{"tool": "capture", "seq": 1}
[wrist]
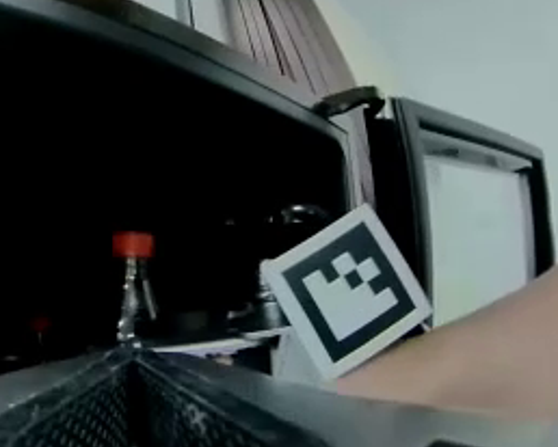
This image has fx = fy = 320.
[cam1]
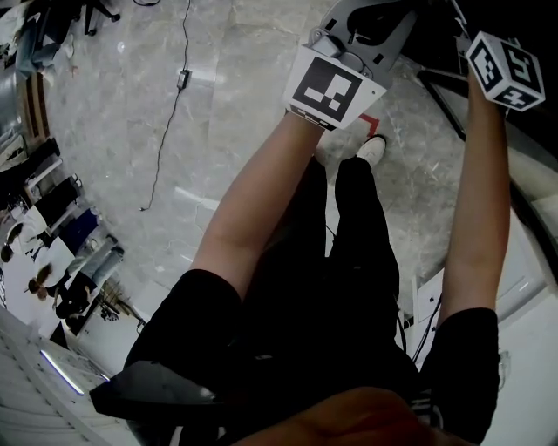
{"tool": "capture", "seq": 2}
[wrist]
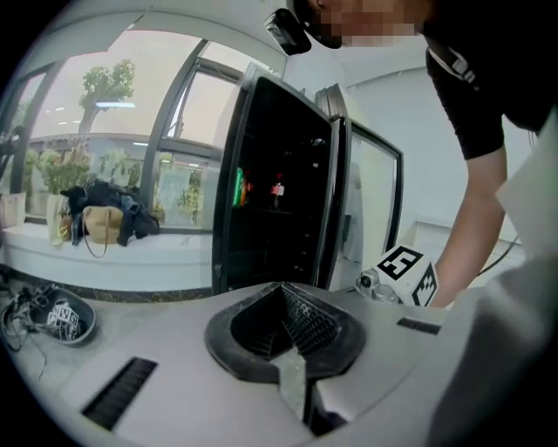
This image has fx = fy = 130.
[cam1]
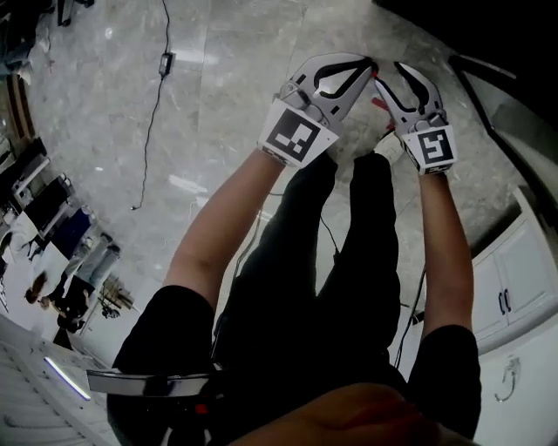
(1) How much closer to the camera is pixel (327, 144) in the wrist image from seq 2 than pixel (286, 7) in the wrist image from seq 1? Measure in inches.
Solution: 15.4 in
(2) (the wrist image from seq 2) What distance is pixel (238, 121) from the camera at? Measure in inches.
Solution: 9.7 in
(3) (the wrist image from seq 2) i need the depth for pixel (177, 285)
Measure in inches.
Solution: 28.9 in
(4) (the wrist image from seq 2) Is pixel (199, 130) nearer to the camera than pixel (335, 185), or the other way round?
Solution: Pixel (335, 185)
